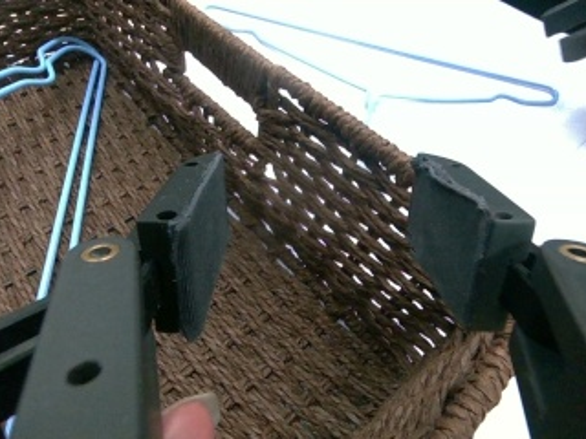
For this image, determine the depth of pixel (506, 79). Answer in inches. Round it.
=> 17
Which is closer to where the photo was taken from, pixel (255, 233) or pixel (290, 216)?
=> pixel (290, 216)
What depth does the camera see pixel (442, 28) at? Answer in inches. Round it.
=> 19
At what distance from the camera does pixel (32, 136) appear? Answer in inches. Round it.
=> 11
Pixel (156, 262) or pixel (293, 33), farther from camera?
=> pixel (293, 33)
